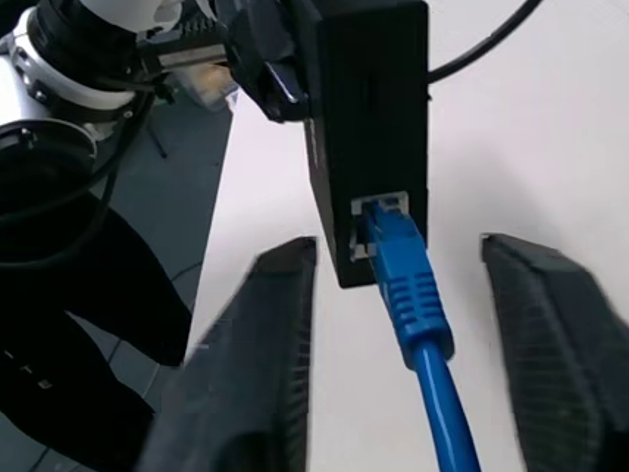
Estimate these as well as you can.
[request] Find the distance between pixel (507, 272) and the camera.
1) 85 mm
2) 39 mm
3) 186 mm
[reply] 1
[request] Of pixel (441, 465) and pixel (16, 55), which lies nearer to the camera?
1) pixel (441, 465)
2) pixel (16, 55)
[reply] 1
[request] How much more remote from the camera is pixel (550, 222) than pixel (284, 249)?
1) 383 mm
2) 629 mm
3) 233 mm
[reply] 3
